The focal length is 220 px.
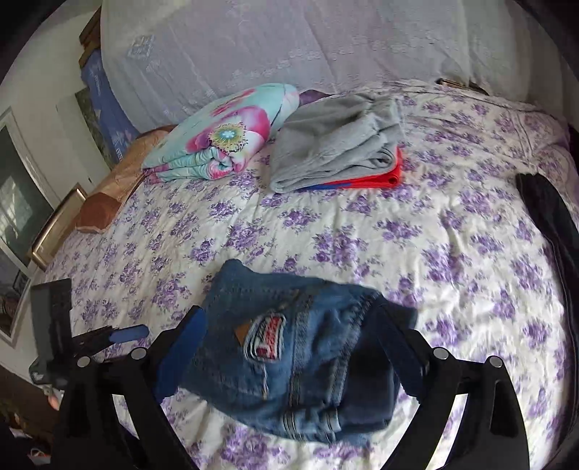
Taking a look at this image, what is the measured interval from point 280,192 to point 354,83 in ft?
1.616

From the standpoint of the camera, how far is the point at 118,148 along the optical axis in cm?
104.7

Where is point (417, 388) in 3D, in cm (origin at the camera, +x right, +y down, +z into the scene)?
(4.7, 5.3, 6.1)

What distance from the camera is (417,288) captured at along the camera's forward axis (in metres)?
0.237

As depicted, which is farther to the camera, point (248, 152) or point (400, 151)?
point (248, 152)

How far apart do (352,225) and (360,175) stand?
0.327ft

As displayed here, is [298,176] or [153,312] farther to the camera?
[298,176]

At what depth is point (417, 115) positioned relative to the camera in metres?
0.435

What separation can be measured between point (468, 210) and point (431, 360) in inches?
13.74

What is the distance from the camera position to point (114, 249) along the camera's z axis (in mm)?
447

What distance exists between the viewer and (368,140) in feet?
1.010

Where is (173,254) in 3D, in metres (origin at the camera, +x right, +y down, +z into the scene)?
(-0.216, 0.015, 0.371)

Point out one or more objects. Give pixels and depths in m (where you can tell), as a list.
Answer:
- white curtain (290, 47)
- folded floral quilt (224, 134): 0.443 m
- bed (452, 235): 0.267 m
- jeans (290, 362): 0.165 m

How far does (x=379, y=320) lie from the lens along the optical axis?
9.9 cm

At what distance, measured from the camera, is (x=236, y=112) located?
505 mm

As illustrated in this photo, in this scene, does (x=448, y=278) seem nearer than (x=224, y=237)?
Yes

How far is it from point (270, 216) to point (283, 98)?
0.452 meters

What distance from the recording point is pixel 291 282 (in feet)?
0.765
